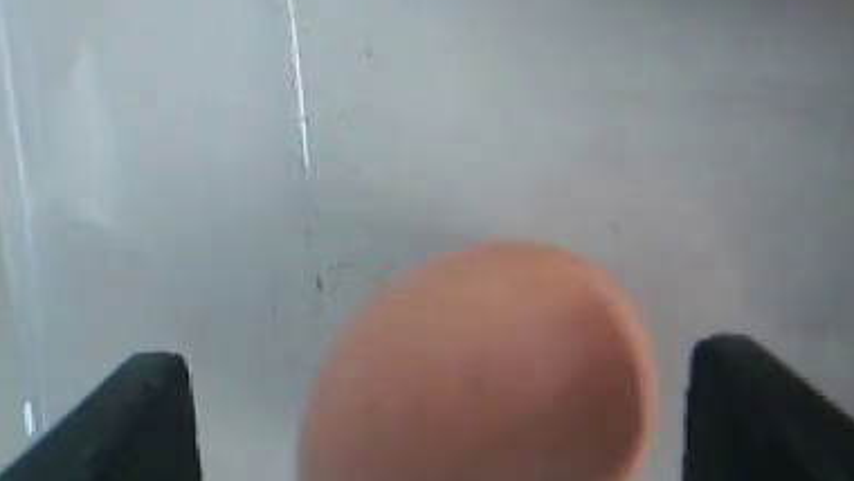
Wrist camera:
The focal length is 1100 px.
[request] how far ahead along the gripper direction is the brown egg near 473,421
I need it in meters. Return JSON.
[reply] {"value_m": 0.013}
